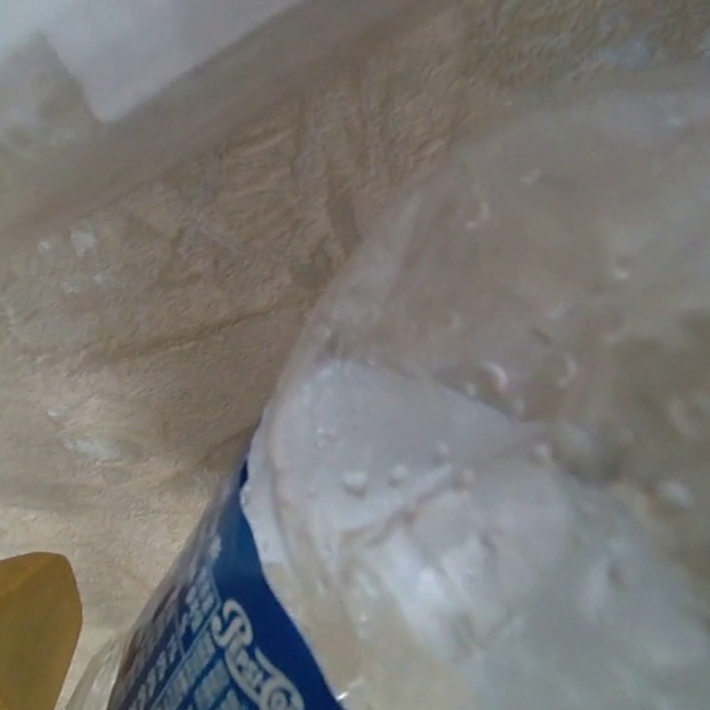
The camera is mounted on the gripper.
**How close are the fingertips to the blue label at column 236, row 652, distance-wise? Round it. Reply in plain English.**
Something like 4 centimeters.

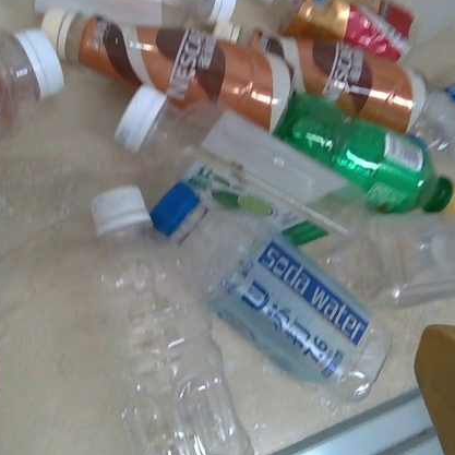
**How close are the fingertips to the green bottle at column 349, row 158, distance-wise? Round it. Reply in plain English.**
Something like 22 centimeters.

